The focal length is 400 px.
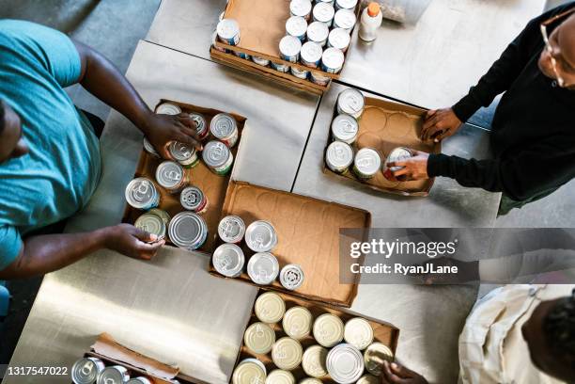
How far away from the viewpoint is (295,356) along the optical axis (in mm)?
1347

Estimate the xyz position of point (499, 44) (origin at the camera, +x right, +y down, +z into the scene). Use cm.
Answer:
(88, -61, 167)

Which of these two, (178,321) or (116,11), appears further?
(116,11)

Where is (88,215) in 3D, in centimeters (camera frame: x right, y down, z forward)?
(-71, 8, 143)

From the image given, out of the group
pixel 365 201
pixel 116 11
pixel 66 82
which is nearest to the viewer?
pixel 66 82

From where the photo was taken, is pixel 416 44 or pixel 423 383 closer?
pixel 423 383

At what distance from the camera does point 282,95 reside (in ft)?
5.13

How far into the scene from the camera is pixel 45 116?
115 cm

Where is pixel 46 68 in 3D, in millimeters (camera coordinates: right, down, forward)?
(-692, -355, 1153)

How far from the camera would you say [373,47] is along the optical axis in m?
1.64

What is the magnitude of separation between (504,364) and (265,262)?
2.52ft

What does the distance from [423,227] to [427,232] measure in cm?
3

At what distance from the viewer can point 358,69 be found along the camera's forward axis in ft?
5.30

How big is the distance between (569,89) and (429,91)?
50 centimetres

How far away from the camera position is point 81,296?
4.54 feet

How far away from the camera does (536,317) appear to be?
0.81m

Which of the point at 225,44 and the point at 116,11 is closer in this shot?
the point at 225,44

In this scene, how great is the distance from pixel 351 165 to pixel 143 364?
98cm

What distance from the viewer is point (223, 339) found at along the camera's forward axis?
1.36 m

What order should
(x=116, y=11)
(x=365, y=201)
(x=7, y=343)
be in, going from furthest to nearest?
(x=116, y=11) → (x=7, y=343) → (x=365, y=201)

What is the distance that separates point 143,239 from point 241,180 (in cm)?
40

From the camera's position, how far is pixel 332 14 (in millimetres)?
1442

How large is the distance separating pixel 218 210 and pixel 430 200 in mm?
793
